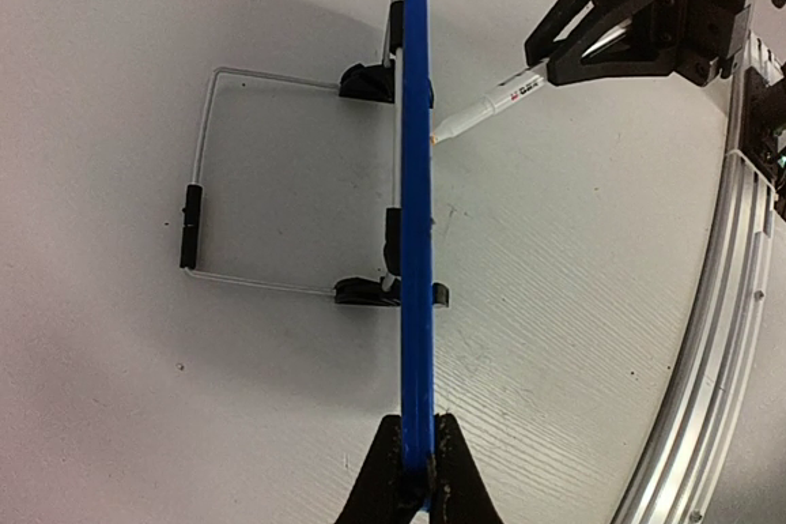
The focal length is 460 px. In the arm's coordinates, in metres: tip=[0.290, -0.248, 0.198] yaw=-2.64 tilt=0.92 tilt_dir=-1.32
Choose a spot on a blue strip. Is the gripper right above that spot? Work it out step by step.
Blue strip: pixel (418, 407)
Spot straight below the gripper: (326, 404)
Offset right in the image ≈ -0.008 m (measured in the arm's xy plane; from this camera angle, the point appears right of the landing spot)
Offset up in the image ≈ 0.006 m
Image right, in the arm's axes = (cos(yaw), sin(yaw)) = (cos(-2.64), sin(-2.64)) = (-0.877, -0.481)
Image up, in the arm's axes = (-sin(yaw), cos(yaw)) = (0.481, -0.877)
Move = offset right × image right + offset up × image up = -0.008 × (-0.877, -0.481) + 0.006 × (0.481, -0.877) = (0.010, -0.001) m
Target = tip + move = (0.290, -0.248) + (0.010, -0.001) = (0.300, -0.249) m
Distance to move = √(0.010² + (-0.001)²) = 0.010 m
Lined up (within 0.02 m)? 0.010 < 0.02, so yes
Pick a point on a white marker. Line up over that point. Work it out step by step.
White marker: pixel (531, 79)
Spot straight below the gripper: (326, 404)
Offset right in the image ≈ 0.059 m
Offset up in the image ≈ 0.135 m
Image right, in the arm's axes = (cos(yaw), sin(yaw)) = (cos(-2.64), sin(-2.64)) = (-0.877, -0.481)
Image up, in the arm's axes = (-sin(yaw), cos(yaw)) = (0.481, -0.877)
Move = offset right × image right + offset up × image up = 0.059 × (-0.877, -0.481) + 0.135 × (0.481, -0.877) = (0.013, -0.147) m
Target = tip + move = (0.290, -0.248) + (0.013, -0.147) = (0.303, -0.395) m
Distance to move = √(0.013² + (-0.147)²) = 0.148 m
Lined up before the move (within 0.02 m)? 0.148 ≥ 0.02, so no
